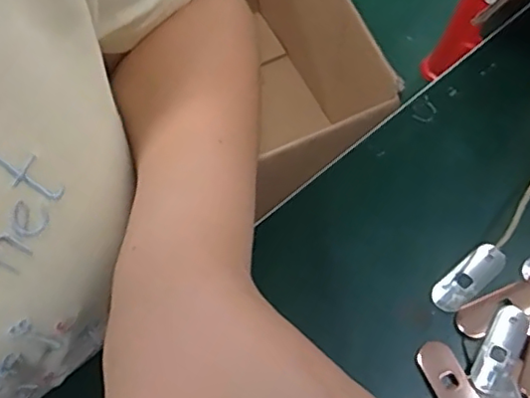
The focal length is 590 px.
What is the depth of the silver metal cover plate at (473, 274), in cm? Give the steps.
Endpoints: (436, 308), (500, 250)
Actual size ≈ 4.9 cm
Size in the image = √((500 − 436)² + (308 − 250)²) = 86 px
Depth = focal length × actual size / size in the image = 590 × 4.9 / 86 = 33.6 cm
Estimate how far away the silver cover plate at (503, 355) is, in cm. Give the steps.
Endpoints: (519, 308), (481, 393)
Actual size ≈ 4.9 cm
Size in the image = √((519 − 481)² + (393 − 308)²) = 93 px
Depth = focal length × actual size / size in the image = 590 × 4.9 / 93 = 31.1 cm
